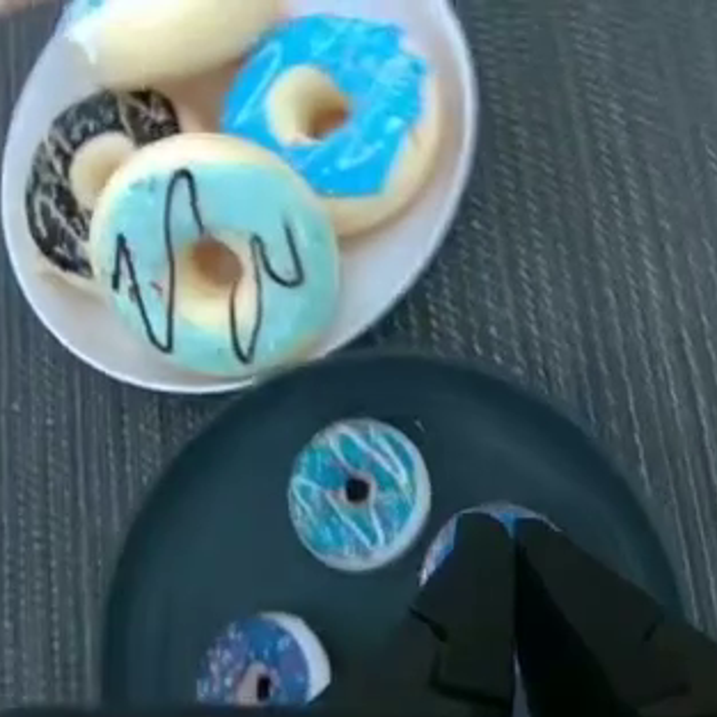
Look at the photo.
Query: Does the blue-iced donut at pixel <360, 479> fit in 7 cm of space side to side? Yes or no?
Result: Yes.
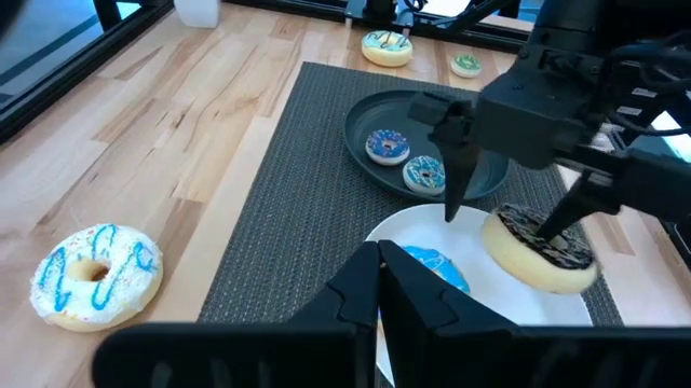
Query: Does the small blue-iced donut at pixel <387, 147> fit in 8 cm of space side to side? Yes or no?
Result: Yes.
